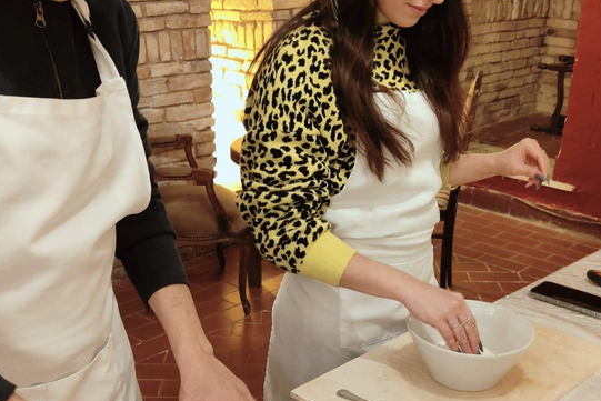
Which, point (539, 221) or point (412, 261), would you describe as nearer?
point (412, 261)

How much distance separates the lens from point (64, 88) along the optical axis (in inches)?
41.8

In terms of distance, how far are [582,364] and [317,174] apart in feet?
2.16

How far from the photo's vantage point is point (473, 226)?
15.9ft

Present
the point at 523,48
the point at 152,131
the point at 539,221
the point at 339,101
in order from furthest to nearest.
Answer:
the point at 523,48
the point at 539,221
the point at 152,131
the point at 339,101

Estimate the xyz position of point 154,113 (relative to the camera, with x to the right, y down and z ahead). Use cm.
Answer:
(-83, -50, 387)

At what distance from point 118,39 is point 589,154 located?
13.3ft

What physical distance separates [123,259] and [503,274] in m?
3.18

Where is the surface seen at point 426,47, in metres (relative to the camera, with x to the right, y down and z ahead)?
(0.32, -0.39, 1.68)

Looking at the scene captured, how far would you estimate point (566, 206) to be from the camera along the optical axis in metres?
4.70

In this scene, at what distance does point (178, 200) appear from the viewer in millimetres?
3668

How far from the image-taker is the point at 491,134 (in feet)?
21.6

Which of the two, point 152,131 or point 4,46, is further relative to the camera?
point 152,131

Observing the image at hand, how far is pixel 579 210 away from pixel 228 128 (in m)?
2.65

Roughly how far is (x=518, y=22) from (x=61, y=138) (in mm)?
6715

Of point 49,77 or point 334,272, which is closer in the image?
point 49,77

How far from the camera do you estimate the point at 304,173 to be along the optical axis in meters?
1.43

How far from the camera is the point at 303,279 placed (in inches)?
64.5

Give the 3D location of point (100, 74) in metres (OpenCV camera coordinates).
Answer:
(-0.34, -0.21, 1.14)

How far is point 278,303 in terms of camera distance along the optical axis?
1.76m

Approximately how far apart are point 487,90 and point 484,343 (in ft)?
19.1

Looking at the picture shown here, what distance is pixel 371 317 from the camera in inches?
62.9

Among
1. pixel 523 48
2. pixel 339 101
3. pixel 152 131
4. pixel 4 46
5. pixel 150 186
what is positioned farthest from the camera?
pixel 523 48
